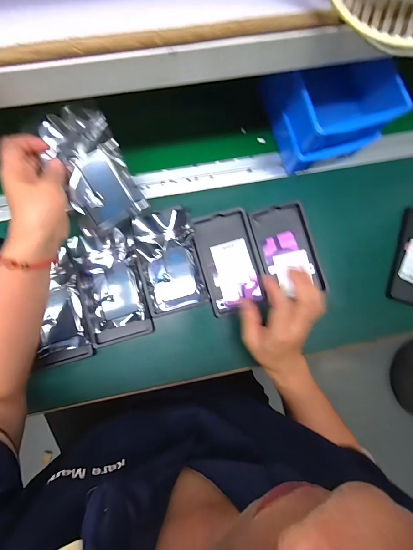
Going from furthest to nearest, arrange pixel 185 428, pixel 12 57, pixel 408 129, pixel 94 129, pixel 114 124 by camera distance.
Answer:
pixel 408 129
pixel 114 124
pixel 94 129
pixel 185 428
pixel 12 57

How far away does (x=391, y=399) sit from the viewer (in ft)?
3.810

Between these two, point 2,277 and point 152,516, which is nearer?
point 152,516

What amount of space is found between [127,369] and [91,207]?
0.241 metres

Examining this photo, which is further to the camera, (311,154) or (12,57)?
(311,154)

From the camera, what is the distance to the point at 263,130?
1.513 ft

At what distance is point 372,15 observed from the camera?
236 mm

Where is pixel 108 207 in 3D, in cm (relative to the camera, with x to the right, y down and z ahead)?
(-12.7, -8.7, 35.2)

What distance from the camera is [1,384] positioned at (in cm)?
29.7

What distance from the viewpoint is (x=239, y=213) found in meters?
0.439

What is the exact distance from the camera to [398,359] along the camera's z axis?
1.097m

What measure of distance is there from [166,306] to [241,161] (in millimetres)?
274

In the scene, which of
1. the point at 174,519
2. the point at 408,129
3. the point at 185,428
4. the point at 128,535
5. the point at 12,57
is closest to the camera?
the point at 128,535

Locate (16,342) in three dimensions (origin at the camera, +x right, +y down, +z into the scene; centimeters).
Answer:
(-21.3, 7.6, 30.5)

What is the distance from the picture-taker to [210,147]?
50.7cm

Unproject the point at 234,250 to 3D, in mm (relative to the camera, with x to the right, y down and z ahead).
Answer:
(46, -40, 442)

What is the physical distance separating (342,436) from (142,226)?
1.366 feet

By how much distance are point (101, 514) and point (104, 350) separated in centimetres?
25.8

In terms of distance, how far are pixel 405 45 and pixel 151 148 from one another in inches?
15.62

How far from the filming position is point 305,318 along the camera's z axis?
1.058 ft

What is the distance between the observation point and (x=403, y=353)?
107.6cm

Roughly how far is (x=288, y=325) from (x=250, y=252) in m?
0.148

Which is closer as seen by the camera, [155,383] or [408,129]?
[155,383]
